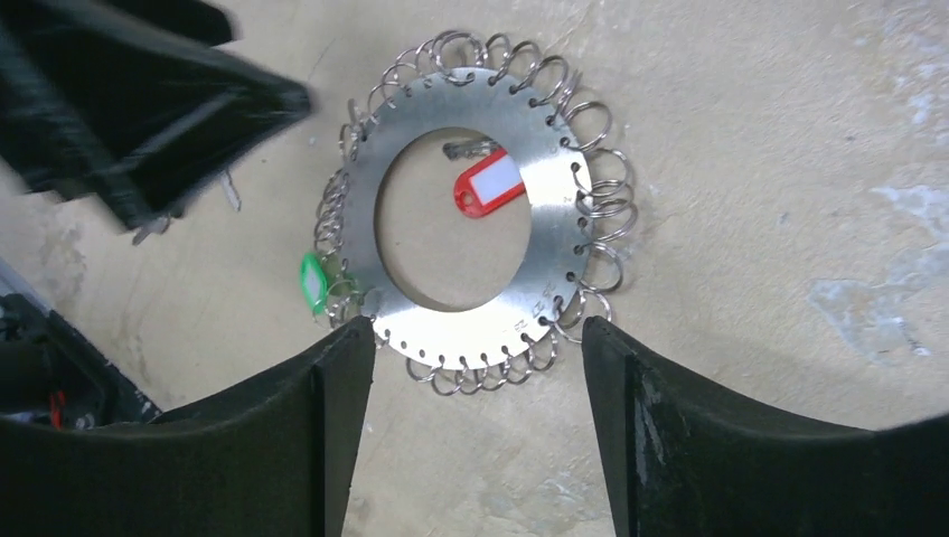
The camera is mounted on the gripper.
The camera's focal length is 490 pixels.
Compared with the green tag, the red-tagged key sits to the right in the photo.
Considering only the image's vertical axis, the way the green tag lies from the red-tagged key is down.
